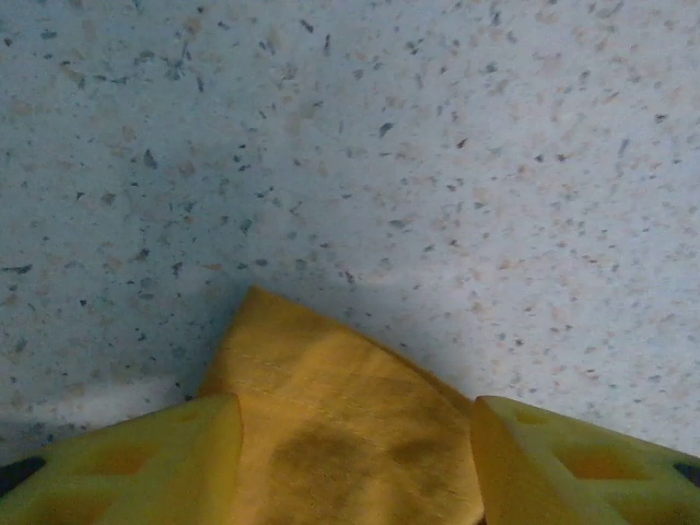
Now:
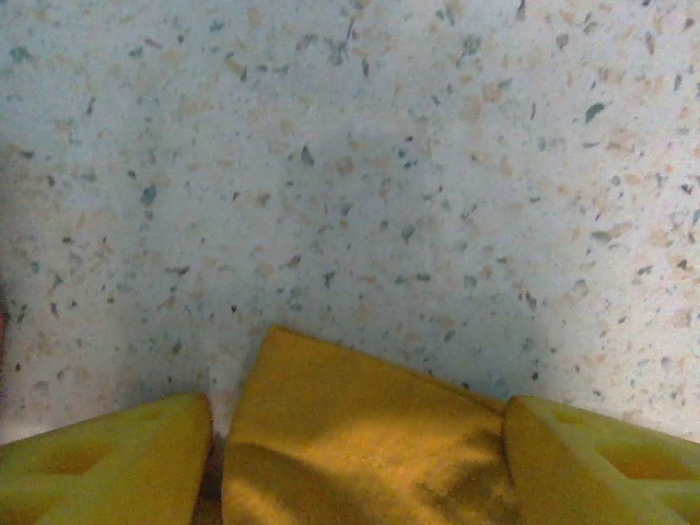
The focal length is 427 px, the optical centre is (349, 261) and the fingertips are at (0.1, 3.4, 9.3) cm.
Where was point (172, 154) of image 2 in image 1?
[5, 155]
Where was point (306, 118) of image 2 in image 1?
[147, 125]
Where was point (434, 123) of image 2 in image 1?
[263, 133]
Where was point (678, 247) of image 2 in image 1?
[450, 230]
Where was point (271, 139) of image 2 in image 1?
[113, 143]
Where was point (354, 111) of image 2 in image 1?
[192, 120]
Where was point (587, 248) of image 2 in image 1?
[388, 233]
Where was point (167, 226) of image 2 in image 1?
[4, 226]
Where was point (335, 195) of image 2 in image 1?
[178, 194]
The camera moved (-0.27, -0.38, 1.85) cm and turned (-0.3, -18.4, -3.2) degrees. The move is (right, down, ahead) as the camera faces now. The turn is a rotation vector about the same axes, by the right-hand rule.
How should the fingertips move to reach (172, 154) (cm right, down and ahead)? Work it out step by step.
Match in image 1: (5, 155)
Lens distortion: small, but the parallax is too slight for a reliable depth
Estimated depth ≈ 8.6 cm
Right of the camera = (x − centre x) × depth ÷ focal length = (172 − 349) × 8.6 ÷ 427 = -3.6 cm
Down from the camera = (y − centre y) × depth ÷ focal length = (154 − 261) × 8.6 ÷ 427 = -2.2 cm
From the fingertips = (right, down, depth) − fingertips = (-3.6, -2.2, 8.6) − (0.1, 3.4, 9.3) = (-3.7, -5.6, -0.7) cm
If I closed now, would that point be between the fingertips? no
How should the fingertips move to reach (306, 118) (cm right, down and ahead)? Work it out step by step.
Match in image 1: (147, 125)
Lens distortion: small, but the parallax is too slight for a reliable depth
Estimated depth ≈ 8.4 cm
Right of the camera = (x − centre x) × depth ÷ focal length = (306 − 349) × 8.4 ÷ 427 = -0.8 cm
Down from the camera = (y − centre y) × depth ÷ focal length = (118 − 261) × 8.4 ÷ 427 = -2.8 cm
From the fingertips = (right, down, depth) − fingertips = (-0.8, -2.8, 8.4) − (0.1, 3.4, 9.3) = (-0.9, -6.2, -0.9) cm
If I closed now, would that point be between the fingertips? no
